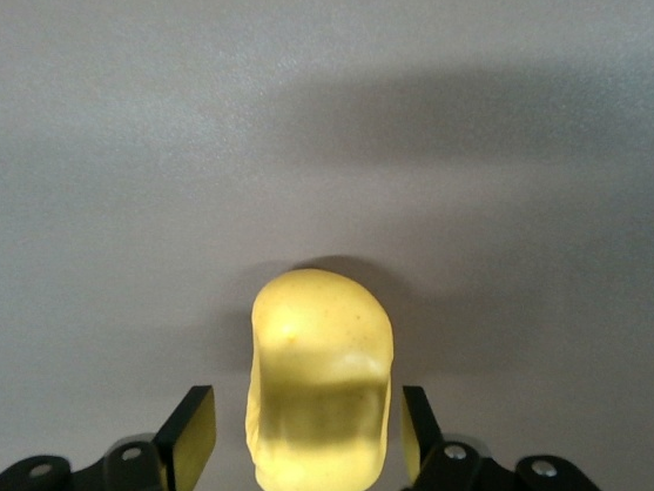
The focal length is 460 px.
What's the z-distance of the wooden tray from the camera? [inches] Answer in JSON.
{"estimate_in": null}
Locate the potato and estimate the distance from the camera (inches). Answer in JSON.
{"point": [319, 388], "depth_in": 5.7}
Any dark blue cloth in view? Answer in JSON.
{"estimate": false}
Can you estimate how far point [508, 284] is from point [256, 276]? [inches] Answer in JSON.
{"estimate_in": 3.8}
